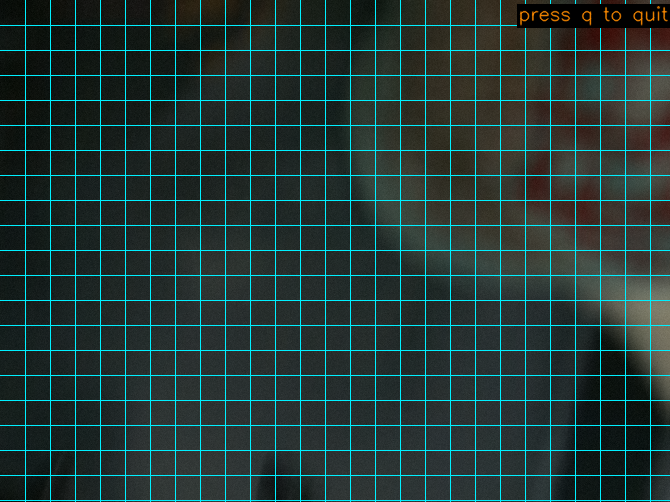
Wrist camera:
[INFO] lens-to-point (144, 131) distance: 20 cm
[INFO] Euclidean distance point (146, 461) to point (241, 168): 7 cm
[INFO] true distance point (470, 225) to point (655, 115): 6 cm
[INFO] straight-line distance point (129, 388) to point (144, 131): 6 cm
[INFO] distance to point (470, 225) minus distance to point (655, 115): 6 cm
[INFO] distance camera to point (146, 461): 20 cm
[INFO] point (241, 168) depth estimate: 21 cm
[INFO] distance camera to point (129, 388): 20 cm
